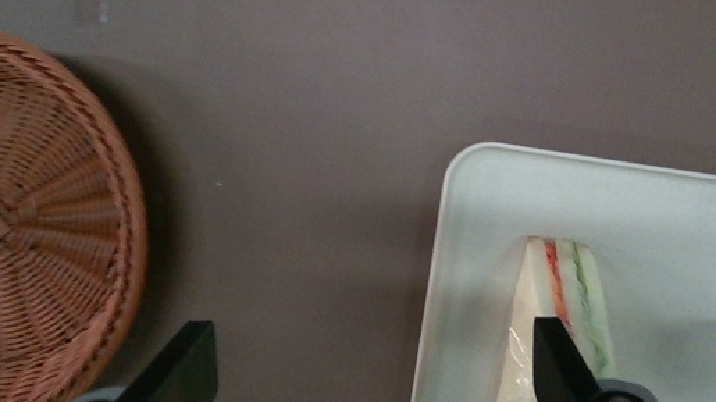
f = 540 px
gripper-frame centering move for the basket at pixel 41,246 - left by 27.2cm and down by 7.9cm
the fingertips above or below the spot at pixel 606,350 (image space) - above
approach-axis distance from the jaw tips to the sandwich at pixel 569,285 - 19.1cm
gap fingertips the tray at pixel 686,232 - 30.6cm
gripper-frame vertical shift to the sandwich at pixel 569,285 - down by 8.7cm
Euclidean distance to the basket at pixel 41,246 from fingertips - 37.2cm
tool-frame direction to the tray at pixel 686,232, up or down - down
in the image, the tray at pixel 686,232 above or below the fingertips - above
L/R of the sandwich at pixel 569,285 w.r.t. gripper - right
